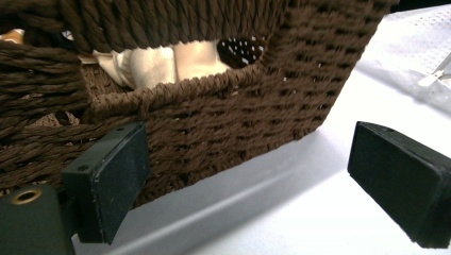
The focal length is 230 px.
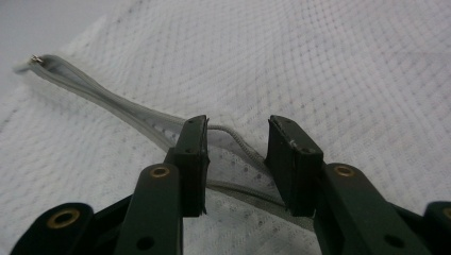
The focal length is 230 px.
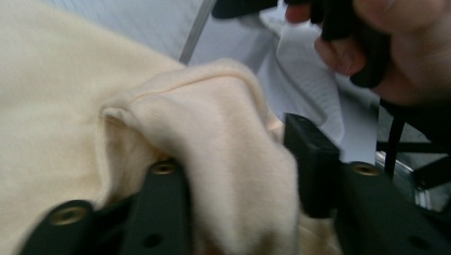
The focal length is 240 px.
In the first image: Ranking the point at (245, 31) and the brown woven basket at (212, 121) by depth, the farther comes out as the brown woven basket at (212, 121).
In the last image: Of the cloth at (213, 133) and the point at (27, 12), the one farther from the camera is the point at (27, 12).
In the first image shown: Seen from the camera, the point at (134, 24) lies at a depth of 7.2 cm.
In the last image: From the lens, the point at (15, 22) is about 15.0 cm away.
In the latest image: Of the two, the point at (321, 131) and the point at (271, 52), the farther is the point at (271, 52).
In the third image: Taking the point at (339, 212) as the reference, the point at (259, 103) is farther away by 2.5 cm.
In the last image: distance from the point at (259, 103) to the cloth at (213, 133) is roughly 2.8 cm
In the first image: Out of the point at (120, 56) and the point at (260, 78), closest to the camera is the point at (260, 78).
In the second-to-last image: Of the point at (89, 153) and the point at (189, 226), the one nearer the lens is the point at (189, 226).
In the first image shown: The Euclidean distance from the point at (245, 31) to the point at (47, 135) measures 8.6 cm.
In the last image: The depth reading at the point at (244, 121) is 8.7 cm.
